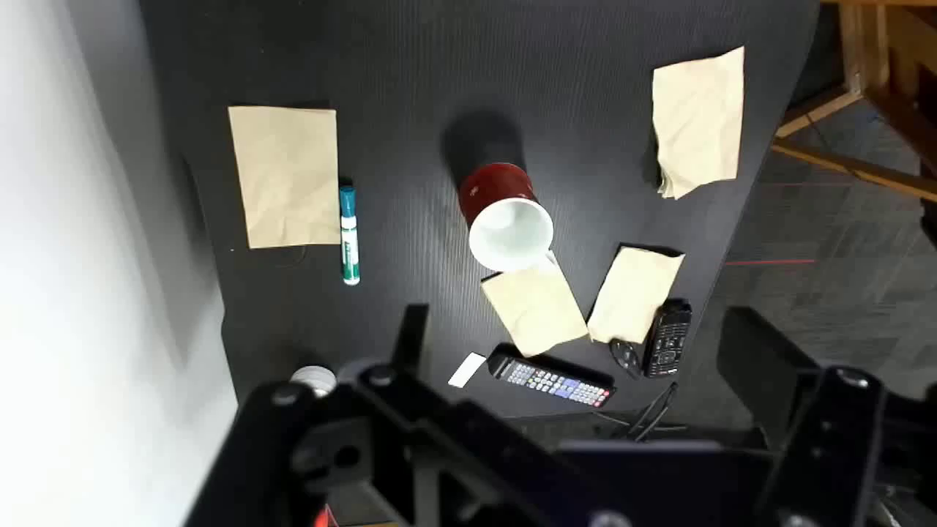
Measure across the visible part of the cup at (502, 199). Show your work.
Physical size ≈ 12.9 cm
Opposite edges: (493, 162), (519, 269)
Apparent size = √((519 − 493)² + (269 − 162)²) = 110 px
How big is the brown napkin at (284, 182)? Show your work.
Physical size ≈ 16.3 cm
Opposite edges: (281, 108), (288, 245)
Apparent size = √((288 − 281)² + (245 − 108)²) = 137 px
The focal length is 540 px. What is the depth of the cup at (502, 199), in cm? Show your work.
Distance from the camera = focal length × physical size ÷ apparent size = 540 × 12.9 ÷ 110 = 63.3 cm
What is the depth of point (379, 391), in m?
0.11
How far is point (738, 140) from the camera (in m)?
0.66
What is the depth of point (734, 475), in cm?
9.0
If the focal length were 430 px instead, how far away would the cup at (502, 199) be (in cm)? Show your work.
Distance from the camera = focal length × physical size ÷ apparent size = 430 × 12.9 ÷ 110 = 50.4 cm
